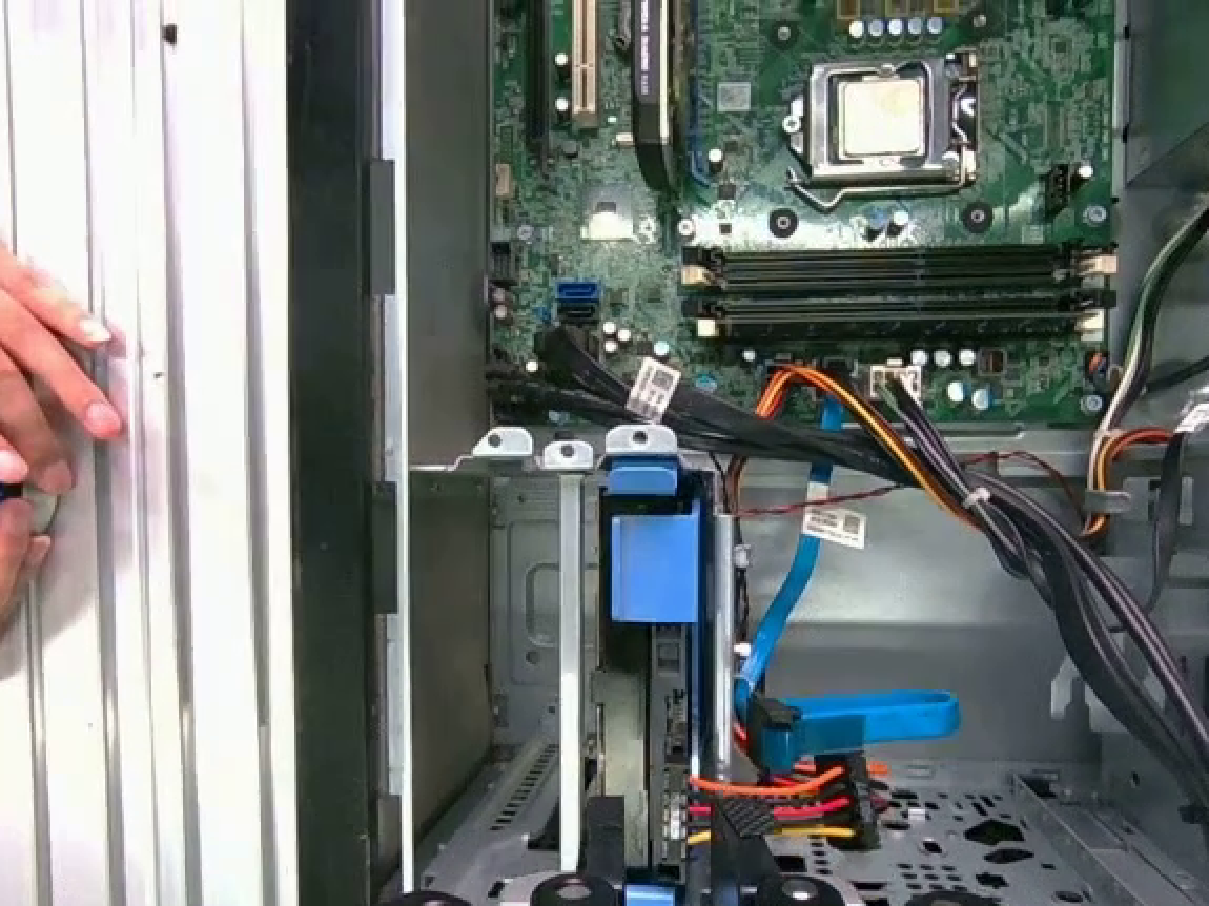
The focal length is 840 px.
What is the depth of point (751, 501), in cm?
34.4
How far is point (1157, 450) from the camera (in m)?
0.280
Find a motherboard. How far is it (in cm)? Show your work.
Pixel: (858, 190)
Edges: (493, 212), (1113, 212)
Apparent size = 1113 - 493 = 620 px
True size ≈ 24.5 cm
Distance from the camera = focal length · true size / apparent size = 840 · 24.5 / 620 = 33.2 cm
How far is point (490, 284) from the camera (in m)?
0.339
